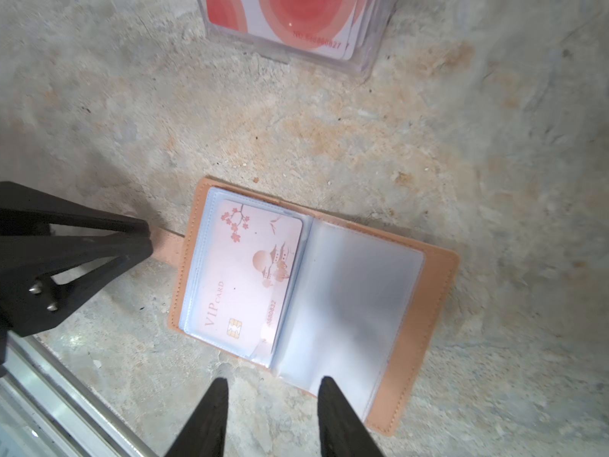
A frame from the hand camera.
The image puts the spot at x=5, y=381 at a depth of 19.2 centimeters.
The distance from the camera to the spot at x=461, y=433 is 15.7 centimeters.
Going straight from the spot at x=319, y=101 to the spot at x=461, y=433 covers 20.0 centimeters.
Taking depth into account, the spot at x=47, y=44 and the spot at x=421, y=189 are 29.6 centimeters apart.
